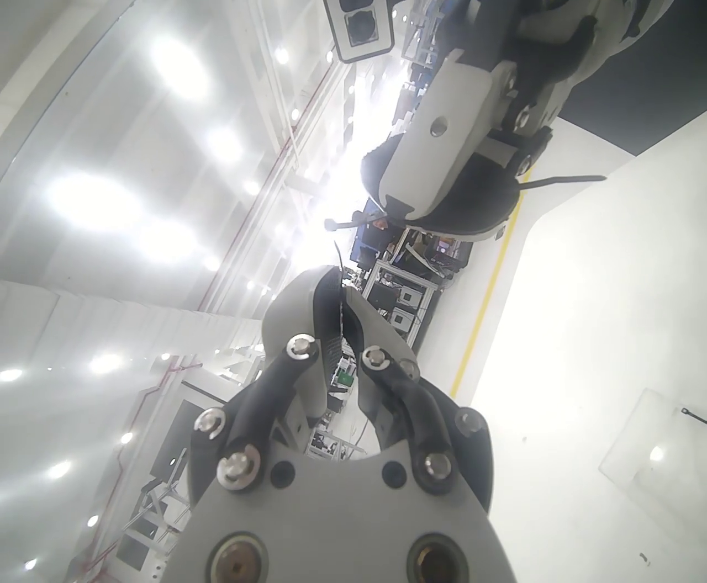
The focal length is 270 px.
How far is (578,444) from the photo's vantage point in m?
0.306

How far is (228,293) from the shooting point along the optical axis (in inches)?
264.41

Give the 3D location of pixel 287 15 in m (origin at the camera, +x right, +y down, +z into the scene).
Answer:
(-1.039, -5.137, 4.577)

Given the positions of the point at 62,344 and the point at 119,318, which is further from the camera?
the point at 119,318

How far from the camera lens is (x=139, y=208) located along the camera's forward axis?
12.259 ft

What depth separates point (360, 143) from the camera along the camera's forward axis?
7.904 m

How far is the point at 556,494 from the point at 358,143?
8.984 m

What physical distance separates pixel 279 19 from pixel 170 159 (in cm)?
331.8

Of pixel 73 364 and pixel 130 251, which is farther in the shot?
pixel 130 251

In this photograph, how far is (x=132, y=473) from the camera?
5.570m

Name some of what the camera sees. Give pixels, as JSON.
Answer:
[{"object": "thin black strip", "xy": [338, 255]}, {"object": "zip tie", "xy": [558, 180]}]

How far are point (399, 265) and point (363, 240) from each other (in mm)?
600

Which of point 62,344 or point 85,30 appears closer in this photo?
point 85,30

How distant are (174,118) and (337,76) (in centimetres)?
488.7

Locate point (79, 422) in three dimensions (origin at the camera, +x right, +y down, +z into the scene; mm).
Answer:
(-4230, 2109, 3913)

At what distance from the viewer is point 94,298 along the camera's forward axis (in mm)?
3254

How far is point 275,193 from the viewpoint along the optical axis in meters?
6.440

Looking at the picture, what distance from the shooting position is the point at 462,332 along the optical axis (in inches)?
91.01
